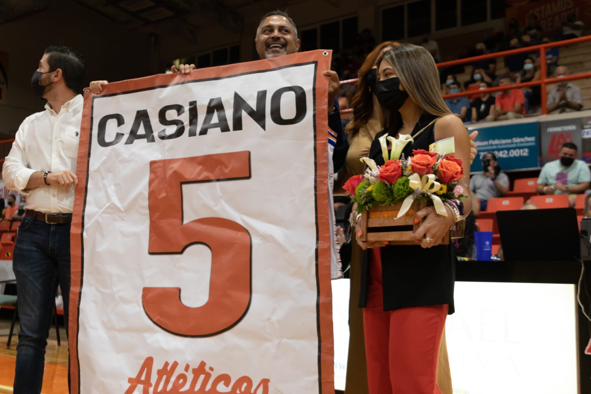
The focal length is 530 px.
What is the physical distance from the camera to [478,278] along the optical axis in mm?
2664

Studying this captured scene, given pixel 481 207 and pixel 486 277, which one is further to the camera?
pixel 481 207

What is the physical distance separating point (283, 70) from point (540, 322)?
169 centimetres

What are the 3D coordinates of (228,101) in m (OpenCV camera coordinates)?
(-0.24, -0.35, 1.91)

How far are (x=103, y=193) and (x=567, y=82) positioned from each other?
20.0 ft

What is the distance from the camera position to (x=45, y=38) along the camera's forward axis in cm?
1304

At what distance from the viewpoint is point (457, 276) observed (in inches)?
108

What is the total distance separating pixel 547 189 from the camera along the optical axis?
584 cm

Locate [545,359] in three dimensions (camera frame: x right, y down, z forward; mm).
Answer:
(1155, 751, 2442)

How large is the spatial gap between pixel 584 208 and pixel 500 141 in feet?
6.88

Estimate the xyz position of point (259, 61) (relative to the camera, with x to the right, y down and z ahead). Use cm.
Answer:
(-13, -50, 194)

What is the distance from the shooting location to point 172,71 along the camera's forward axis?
2.03m

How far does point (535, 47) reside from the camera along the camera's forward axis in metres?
5.91

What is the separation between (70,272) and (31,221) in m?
0.27

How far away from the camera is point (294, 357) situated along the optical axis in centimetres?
164

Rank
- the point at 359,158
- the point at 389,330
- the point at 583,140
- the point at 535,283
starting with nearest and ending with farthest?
the point at 389,330
the point at 359,158
the point at 535,283
the point at 583,140

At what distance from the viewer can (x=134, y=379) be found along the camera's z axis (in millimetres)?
1856

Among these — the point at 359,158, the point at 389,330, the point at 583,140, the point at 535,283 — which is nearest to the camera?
the point at 389,330

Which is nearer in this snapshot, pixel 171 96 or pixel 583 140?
pixel 171 96

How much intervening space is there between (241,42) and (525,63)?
7784mm

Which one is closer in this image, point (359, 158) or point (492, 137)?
point (359, 158)

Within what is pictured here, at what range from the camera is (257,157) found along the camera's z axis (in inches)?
71.2

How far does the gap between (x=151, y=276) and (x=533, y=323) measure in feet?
5.78
